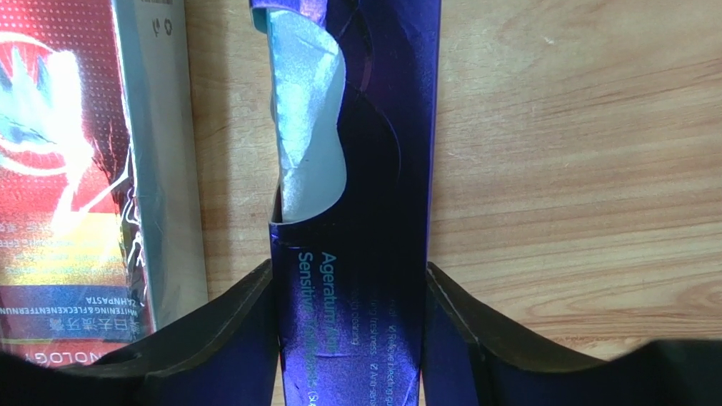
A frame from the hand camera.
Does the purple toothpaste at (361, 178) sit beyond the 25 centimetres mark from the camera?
No

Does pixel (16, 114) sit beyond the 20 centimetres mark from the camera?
No

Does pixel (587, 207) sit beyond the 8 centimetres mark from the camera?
Yes

